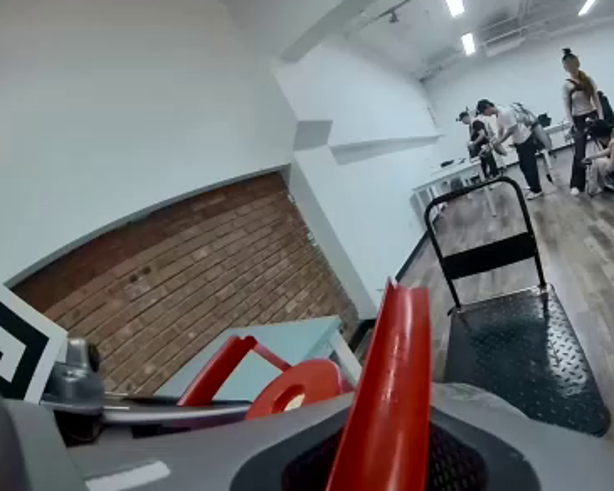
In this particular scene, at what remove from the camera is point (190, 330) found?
1.170 m

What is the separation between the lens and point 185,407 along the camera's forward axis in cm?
12.5

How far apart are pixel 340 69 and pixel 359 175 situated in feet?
4.597

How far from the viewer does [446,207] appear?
13.942ft

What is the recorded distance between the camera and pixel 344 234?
5.887 feet

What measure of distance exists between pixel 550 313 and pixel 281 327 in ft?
3.789

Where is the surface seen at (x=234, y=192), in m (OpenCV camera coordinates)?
(-0.432, -0.310, 1.551)

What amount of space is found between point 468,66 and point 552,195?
4.042 m

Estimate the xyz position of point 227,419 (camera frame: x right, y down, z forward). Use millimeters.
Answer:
(-51, 97, 131)

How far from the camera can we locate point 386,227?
2.592 meters

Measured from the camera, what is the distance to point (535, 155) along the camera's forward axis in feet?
7.641

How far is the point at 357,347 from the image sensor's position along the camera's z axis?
178.6cm

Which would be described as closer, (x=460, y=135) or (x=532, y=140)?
(x=532, y=140)

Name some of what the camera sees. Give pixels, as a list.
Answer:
- red handle strip (384, 416)

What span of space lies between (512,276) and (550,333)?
890mm

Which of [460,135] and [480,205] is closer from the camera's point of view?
[480,205]

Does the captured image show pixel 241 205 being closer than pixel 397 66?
Yes

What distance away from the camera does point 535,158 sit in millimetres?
2342
